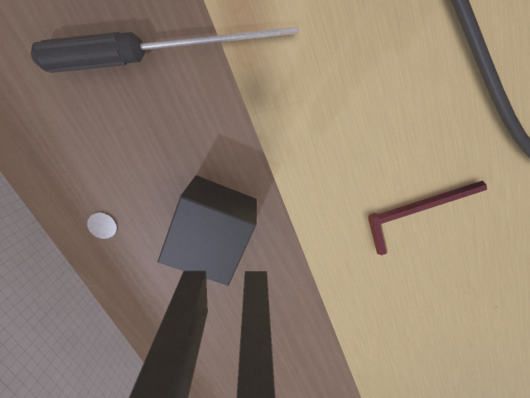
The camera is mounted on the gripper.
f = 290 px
the screwdriver at (118,48) L/R of the fingertips: Left.
lateral correction for the hex key at (416,208): Right 11.6 cm.
gripper-frame vertical shift to the surface at (489,55): Up 9.1 cm.
Hand cam up/down from the tool axis for the screwdriver at (118,48): Up.
left-right and up-down from the gripper axis to the block at (209,230): Left 1.3 cm, up 0.3 cm.
the coin at (102,225) left-right relation to gripper: Left.
end effector lateral offset to the surface at (489,55): Right 14.0 cm.
